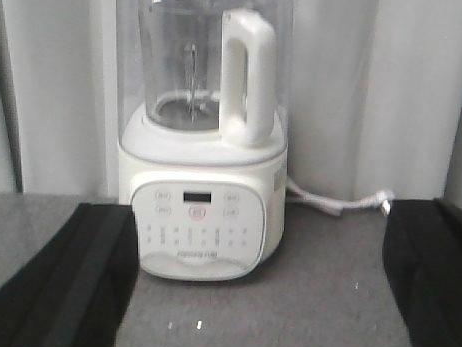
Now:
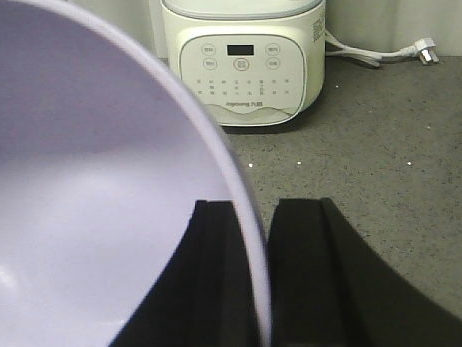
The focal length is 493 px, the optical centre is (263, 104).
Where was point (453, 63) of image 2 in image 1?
hidden
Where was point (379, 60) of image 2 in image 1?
[340, 210]
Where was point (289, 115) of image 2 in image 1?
[245, 269]
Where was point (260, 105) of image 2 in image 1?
[214, 257]
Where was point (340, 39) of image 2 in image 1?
[301, 185]
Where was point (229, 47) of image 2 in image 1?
[185, 194]
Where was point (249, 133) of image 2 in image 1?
[201, 287]
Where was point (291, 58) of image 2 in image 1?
[250, 208]
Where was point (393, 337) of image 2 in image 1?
on the gripper
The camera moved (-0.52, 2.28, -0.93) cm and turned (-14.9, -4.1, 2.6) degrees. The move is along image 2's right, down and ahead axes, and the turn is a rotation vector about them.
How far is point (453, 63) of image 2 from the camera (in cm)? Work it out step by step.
Match in image 1: hidden, so can't triangulate
Depth by eye ≈ 74.8 cm
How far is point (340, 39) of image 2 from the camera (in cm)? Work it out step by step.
Match in image 1: (301, 185)
Lens distortion: small
With the camera's turn undone = (301, 185) rotated by (14.9, 4.1, -2.6) degrees = (337, 53)
Shift in y = 53 − 39 = 14 px
Pixels from centre = 53 − 104 = -51 px
Depth = (focal length × move down − pixels from centre × move ahead) / shift = (493 × 2.28 − (-51) × (-0.93)) / 14 = (1124.04 − 47.43) / 14 = 1076.61 / 14 = 76.9 cm
